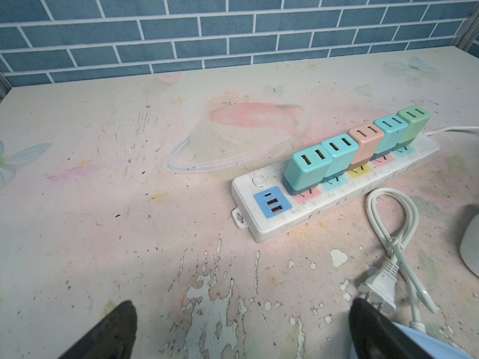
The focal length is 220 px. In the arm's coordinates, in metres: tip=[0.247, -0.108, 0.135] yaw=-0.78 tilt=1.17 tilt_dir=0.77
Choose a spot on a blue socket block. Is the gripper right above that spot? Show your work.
Blue socket block: at (274, 204)
Where the gripper would land: (232, 346)
Gap right in the image: about 0.045 m
Gap up in the image: about 0.122 m
Image right, in the arm's axes = (cos(yaw), sin(yaw)) = (cos(-0.78), sin(-0.78)) = (0.711, -0.703)
Image up, in the arm's axes = (-sin(yaw), cos(yaw)) = (0.703, 0.711)
Move = gap right * image right + gap up * image up = 0.045 * (0.711, -0.703) + 0.122 * (0.703, 0.711) = (0.118, 0.055) m
New position = tip + move = (0.247, -0.108) + (0.118, 0.055) = (0.365, -0.053) m
Distance to move = sqrt(0.118^2 + 0.055^2) = 0.130 m
Lined up (within 0.02 m)? 0.130 >= 0.02, so no
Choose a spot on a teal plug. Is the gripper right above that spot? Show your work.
Teal plug: at (341, 146)
Where the gripper would land: (232, 346)
Gap right in the image: about 0.119 m
Gap up in the image: about 0.163 m
Image right, in the arm's axes = (cos(yaw), sin(yaw)) = (cos(-0.78), sin(-0.78)) = (0.711, -0.703)
Image up, in the arm's axes = (-sin(yaw), cos(yaw)) = (0.703, 0.711)
Move = gap right * image right + gap up * image up = 0.119 * (0.711, -0.703) + 0.163 * (0.703, 0.711) = (0.199, 0.032) m
New position = tip + move = (0.247, -0.108) + (0.199, 0.032) = (0.446, -0.076) m
Distance to move = sqrt(0.199^2 + 0.032^2) = 0.202 m
Lined up (within 0.02 m)? 0.202 >= 0.02, so no
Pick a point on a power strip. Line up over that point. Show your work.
Power strip: at (354, 184)
Where the gripper would land: (232, 346)
Gap right in the image: about 0.149 m
Gap up in the image: about 0.149 m
Image right, in the arm's axes = (cos(yaw), sin(yaw)) = (cos(-0.78), sin(-0.78)) = (0.711, -0.703)
Image up, in the arm's axes = (-sin(yaw), cos(yaw)) = (0.703, 0.711)
Move = gap right * image right + gap up * image up = 0.149 * (0.711, -0.703) + 0.149 * (0.703, 0.711) = (0.211, 0.001) m
New position = tip + move = (0.247, -0.108) + (0.211, 0.001) = (0.458, -0.107) m
Distance to move = sqrt(0.211^2 + 0.001^2) = 0.211 m
Lined up before moving (within 0.02 m)? 0.211 >= 0.02, so no
